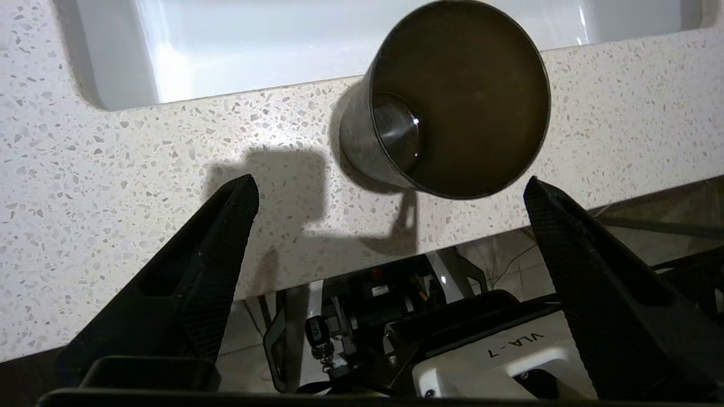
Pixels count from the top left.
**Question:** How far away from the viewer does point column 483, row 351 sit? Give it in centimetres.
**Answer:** approximately 35.3 cm

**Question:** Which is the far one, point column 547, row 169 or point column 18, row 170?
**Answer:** point column 547, row 169

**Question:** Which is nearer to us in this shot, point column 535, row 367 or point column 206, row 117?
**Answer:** point column 206, row 117

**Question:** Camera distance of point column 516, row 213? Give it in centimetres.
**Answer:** approximately 27.3 cm

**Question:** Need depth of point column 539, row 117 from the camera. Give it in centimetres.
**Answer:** approximately 15.1 cm

